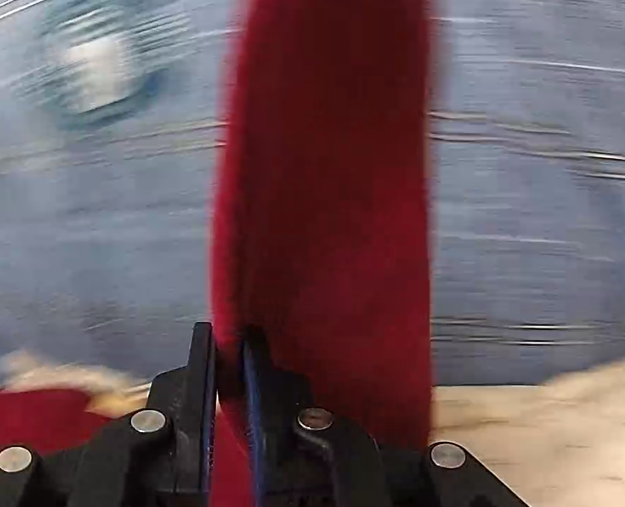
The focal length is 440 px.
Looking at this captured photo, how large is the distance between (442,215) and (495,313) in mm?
95

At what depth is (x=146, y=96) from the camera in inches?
12.27

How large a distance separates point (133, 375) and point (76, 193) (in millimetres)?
190

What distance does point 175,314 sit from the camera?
364mm

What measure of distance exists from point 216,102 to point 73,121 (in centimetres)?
13.3

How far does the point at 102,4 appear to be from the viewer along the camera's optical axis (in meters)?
0.285

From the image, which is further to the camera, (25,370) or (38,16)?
(25,370)

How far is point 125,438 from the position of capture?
0.066 metres

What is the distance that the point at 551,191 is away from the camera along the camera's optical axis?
29.5 cm

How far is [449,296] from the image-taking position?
0.334 meters

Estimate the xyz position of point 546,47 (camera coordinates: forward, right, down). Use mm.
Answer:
(264, 183, -144)

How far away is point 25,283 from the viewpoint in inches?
14.58

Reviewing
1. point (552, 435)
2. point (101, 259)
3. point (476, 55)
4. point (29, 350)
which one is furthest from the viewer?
point (29, 350)

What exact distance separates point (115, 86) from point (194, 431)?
0.322m

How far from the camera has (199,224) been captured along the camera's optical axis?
34.2 centimetres

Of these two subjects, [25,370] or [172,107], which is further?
[25,370]

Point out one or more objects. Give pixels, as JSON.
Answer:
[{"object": "blue pillow", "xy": [604, 161]}, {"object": "cream cloth", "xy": [604, 444]}, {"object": "red garment", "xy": [328, 175]}]

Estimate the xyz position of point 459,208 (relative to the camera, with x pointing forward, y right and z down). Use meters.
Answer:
(0.313, 0.111, -0.032)
